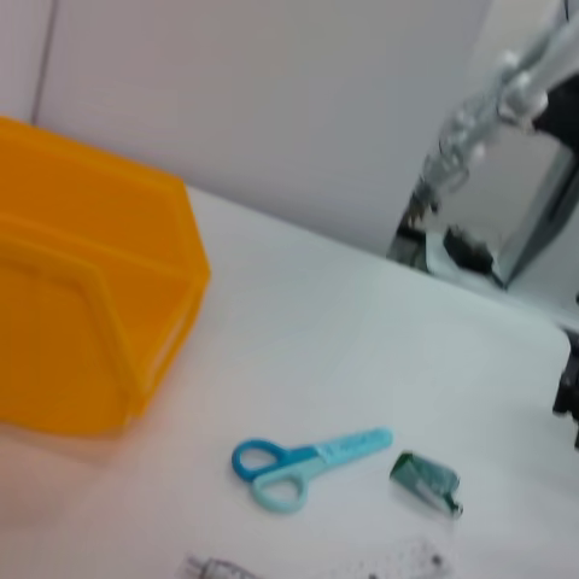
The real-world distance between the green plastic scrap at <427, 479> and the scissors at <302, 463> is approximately 80 millimetres.
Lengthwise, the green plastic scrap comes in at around 41 millimetres.
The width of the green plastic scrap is 24 millimetres.
